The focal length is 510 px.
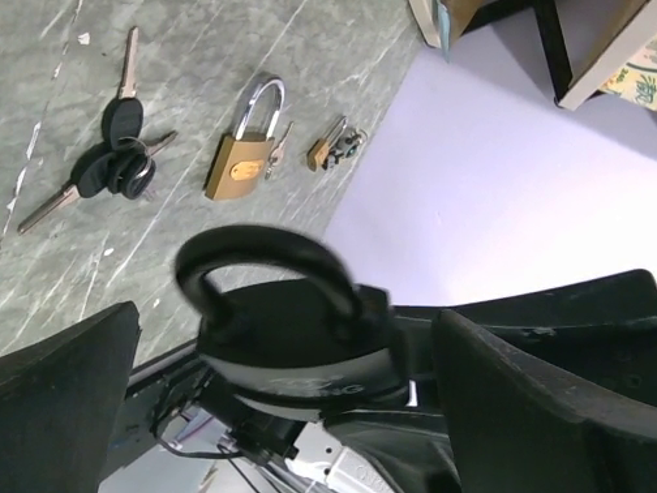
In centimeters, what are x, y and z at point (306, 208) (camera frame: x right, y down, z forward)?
(-2.8, -4.9, 66.0)

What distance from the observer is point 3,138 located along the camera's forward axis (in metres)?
0.211

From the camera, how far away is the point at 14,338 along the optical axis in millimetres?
282

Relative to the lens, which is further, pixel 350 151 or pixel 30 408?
pixel 350 151

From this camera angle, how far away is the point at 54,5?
0.201 m

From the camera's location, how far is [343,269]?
0.112 m

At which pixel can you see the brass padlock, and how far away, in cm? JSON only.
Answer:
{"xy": [243, 159], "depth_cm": 39.2}

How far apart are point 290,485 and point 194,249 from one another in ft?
2.932

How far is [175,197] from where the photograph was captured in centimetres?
36.0

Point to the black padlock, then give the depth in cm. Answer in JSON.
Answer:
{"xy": [286, 329], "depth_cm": 13.2}

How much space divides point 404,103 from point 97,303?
585 mm

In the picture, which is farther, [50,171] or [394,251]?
[394,251]

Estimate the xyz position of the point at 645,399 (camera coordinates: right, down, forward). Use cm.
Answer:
(10.8, 5.2, 17.7)

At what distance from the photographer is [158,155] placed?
0.318 m

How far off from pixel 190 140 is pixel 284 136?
0.484 feet

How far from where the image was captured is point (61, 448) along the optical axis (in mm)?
97

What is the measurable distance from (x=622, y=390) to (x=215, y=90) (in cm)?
28.1

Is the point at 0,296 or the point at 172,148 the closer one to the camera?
the point at 0,296

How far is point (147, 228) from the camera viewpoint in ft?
1.148
